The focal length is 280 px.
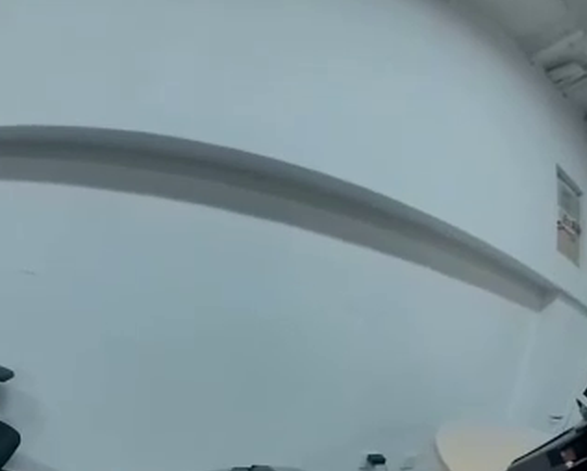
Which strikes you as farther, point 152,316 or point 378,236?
point 378,236

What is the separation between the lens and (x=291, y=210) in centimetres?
110.1

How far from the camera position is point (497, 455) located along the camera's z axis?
568 mm

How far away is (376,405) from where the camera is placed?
107.8cm

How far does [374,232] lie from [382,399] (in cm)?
73.3

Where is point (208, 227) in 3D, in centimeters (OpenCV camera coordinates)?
(-30.1, -3.8, 99.5)

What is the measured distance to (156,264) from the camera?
917 millimetres

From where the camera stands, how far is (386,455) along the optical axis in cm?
105.7

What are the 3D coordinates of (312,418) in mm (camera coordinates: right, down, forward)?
(96, 731, 980)

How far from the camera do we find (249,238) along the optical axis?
103.2cm

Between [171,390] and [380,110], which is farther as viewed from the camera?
[380,110]

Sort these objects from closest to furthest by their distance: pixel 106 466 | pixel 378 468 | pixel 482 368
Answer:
pixel 106 466 → pixel 378 468 → pixel 482 368

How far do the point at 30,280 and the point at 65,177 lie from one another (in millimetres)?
409

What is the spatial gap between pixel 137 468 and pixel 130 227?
3.140 ft

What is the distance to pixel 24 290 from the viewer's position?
75.2cm

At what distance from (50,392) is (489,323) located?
2.111 meters

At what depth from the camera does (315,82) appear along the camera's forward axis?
3.437 feet

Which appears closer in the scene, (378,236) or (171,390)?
(171,390)

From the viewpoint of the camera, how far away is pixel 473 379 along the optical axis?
1275mm

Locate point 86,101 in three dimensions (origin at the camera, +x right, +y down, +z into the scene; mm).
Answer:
(-654, -497, 802)

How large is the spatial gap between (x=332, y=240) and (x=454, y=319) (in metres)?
0.756

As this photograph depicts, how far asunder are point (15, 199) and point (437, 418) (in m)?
2.148

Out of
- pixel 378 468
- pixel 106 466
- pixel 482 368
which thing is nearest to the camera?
pixel 106 466
